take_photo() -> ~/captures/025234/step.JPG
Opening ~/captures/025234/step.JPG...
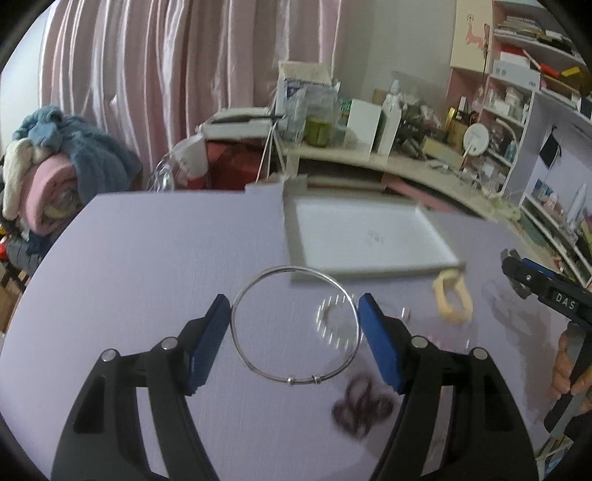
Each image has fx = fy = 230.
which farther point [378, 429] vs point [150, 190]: point [150, 190]
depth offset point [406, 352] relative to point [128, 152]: -74.8 cm
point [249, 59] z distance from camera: 69.7 cm
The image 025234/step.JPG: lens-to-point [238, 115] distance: 65.4 cm
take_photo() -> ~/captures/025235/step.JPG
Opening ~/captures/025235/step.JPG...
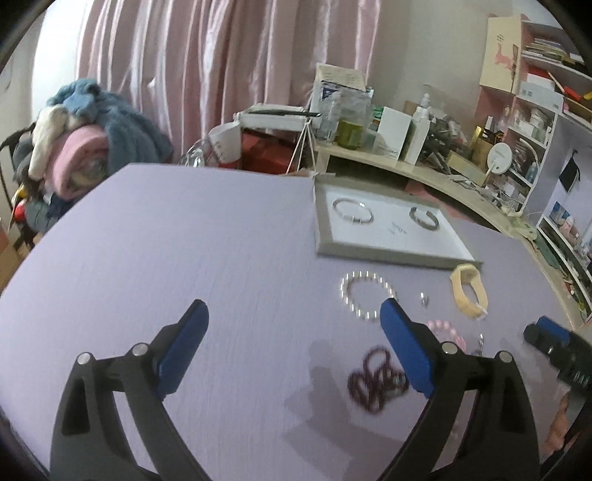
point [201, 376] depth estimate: 15.3 cm
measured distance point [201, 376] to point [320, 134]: 75.9 cm
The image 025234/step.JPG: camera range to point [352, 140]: 75.2 cm
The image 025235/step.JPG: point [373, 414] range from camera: 14.4 cm
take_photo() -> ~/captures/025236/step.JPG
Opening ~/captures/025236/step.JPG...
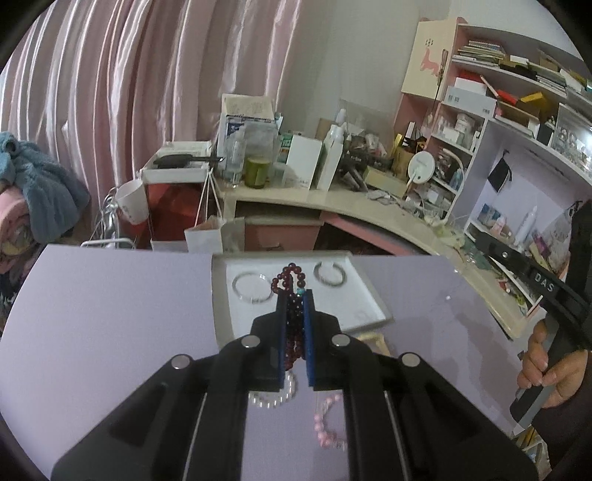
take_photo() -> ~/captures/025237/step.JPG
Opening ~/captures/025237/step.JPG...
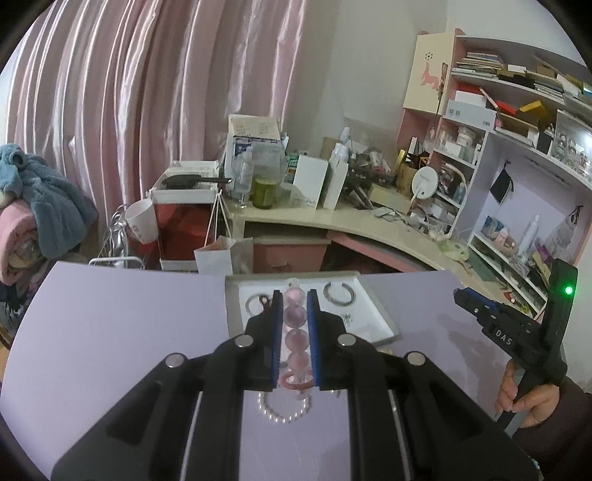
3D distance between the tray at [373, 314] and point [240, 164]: 58.2 cm
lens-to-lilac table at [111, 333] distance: 26.3 cm
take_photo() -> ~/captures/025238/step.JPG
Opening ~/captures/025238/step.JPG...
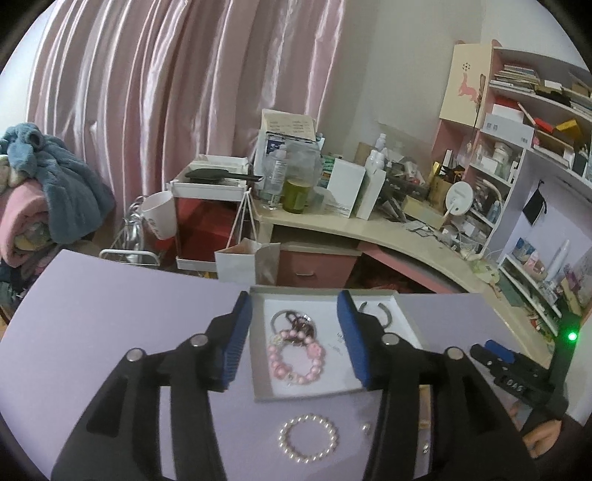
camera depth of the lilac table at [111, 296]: 28.3 cm
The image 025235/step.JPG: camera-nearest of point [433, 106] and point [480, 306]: point [480, 306]
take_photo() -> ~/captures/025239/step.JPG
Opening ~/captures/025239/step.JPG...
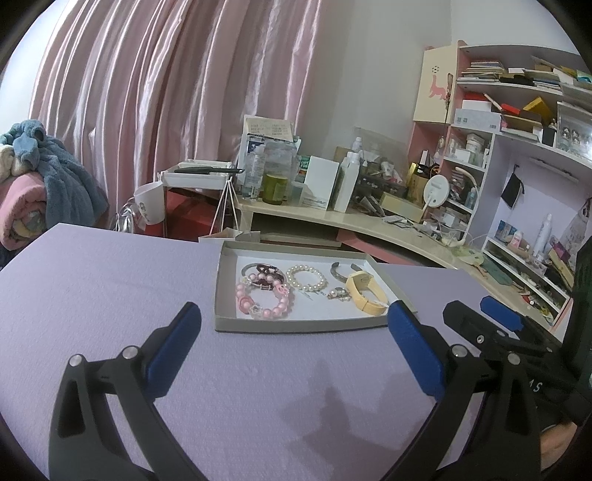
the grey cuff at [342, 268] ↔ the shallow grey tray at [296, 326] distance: 20.9 cm
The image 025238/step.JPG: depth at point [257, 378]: 25.1 cm
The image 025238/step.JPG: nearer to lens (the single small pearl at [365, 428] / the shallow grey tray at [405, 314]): the single small pearl
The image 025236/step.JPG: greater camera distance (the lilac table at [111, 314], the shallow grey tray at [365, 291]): the shallow grey tray
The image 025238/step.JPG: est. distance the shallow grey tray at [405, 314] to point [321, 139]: 65.2 cm
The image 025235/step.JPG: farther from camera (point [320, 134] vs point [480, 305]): point [320, 134]
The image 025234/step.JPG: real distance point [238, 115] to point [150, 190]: 43.2 cm
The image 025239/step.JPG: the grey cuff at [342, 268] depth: 44.0 cm
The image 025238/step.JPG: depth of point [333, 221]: 75.0 cm
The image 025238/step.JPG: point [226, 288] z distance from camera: 38.0 cm
